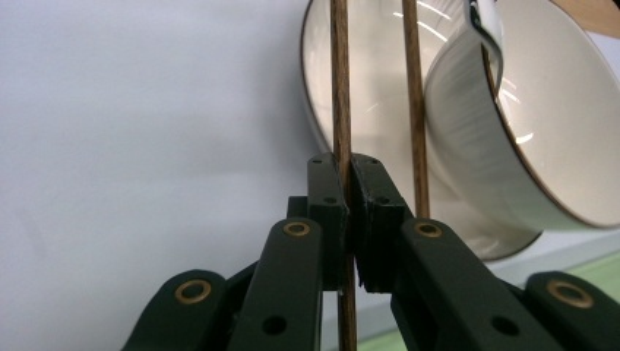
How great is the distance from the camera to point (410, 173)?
18.4 cm

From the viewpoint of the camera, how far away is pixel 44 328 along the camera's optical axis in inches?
4.20

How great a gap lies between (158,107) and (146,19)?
47mm

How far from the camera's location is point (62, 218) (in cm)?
11.7

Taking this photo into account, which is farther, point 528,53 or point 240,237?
point 528,53

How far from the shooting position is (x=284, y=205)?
0.500ft

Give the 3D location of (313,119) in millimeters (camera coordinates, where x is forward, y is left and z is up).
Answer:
(135, -2, 24)

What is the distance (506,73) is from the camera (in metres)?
0.20

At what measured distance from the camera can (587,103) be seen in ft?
0.59

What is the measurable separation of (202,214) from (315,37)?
4.05 inches

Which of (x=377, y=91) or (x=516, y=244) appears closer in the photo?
(x=516, y=244)

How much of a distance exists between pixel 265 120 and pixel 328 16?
6.5 cm

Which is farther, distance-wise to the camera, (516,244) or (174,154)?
(516,244)

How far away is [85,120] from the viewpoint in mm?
129

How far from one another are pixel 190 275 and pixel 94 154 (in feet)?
0.31

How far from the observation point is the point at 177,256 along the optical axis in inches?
5.05

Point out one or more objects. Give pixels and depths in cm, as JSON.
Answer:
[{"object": "white dark-rimmed bowl", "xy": [370, 66], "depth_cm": 19.3}, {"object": "thin brown chopstick", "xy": [339, 88], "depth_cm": 10.6}]

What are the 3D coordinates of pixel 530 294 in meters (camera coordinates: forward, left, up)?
(0.058, -0.041, -0.022)
